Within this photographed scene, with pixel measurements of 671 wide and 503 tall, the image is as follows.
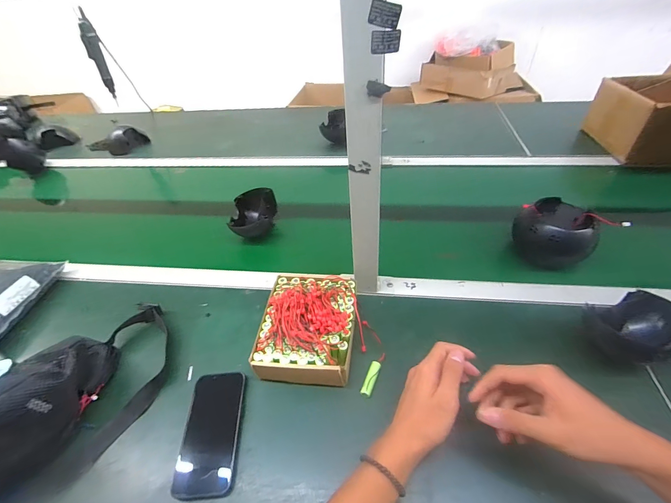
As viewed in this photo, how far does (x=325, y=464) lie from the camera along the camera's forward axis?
39.3 cm

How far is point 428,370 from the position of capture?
39.6 cm

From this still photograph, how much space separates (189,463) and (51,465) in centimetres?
17.7

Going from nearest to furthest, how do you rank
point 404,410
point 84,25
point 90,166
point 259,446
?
1. point 404,410
2. point 259,446
3. point 84,25
4. point 90,166

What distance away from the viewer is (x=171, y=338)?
20.80 inches

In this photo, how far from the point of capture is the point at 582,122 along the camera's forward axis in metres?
0.92

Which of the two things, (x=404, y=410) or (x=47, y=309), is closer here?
(x=404, y=410)

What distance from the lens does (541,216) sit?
0.57m

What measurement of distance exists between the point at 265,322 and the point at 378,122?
0.32m

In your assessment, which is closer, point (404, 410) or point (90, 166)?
point (404, 410)

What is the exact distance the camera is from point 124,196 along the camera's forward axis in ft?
3.75

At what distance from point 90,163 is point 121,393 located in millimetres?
947

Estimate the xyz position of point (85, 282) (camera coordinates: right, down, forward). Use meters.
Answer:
(-0.502, 0.063, 0.652)

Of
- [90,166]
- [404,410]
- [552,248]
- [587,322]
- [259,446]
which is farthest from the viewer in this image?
[90,166]

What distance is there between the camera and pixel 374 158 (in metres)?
0.40

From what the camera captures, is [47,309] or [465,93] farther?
[465,93]

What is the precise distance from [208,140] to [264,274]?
110.0 cm

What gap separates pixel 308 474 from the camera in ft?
1.28

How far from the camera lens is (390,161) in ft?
2.99

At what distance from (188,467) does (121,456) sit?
10.2 centimetres

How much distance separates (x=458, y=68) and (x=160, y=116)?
152.6cm

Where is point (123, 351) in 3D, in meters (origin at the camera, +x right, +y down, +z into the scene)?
(-0.345, 0.163, 0.528)

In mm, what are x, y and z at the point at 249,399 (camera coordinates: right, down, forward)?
(-119, 206, 450)
